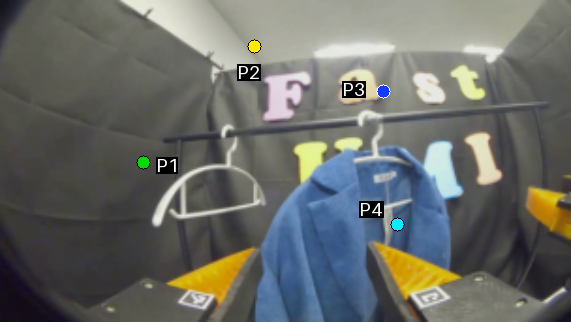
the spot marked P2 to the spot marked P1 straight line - 2.461 meters
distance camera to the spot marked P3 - 0.968 meters
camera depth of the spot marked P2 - 2.560 meters
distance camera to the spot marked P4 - 0.373 meters
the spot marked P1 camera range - 0.807 meters
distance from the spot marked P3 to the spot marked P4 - 0.844 meters
